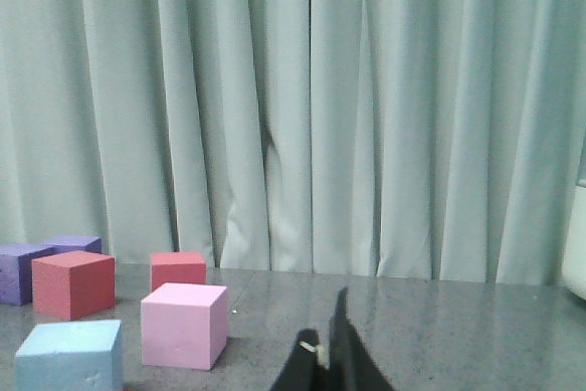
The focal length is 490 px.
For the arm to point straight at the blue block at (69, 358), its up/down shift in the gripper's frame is 13.0 centimeters down.
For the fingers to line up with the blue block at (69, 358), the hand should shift 17.3 centimeters left.
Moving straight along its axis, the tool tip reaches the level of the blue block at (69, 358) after 18.8 centimeters.
